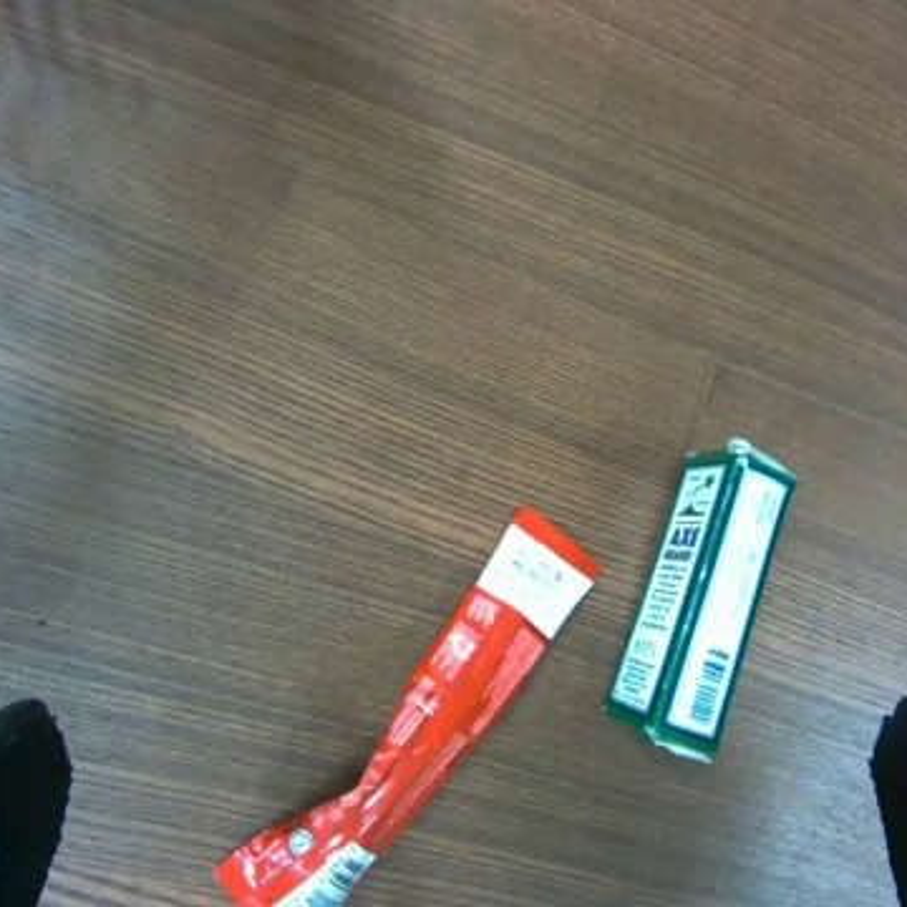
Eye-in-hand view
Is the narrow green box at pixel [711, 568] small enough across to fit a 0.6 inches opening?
No.
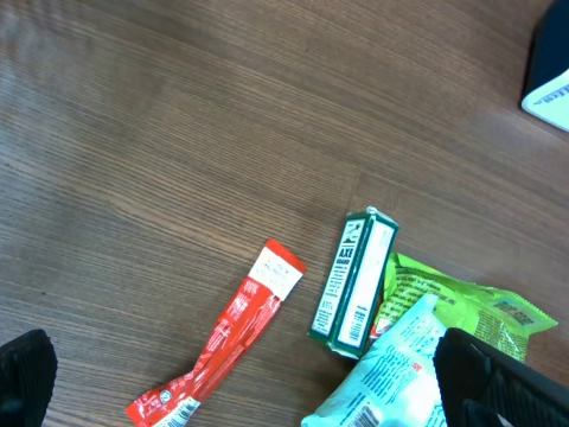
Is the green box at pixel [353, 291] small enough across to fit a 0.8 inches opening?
No.
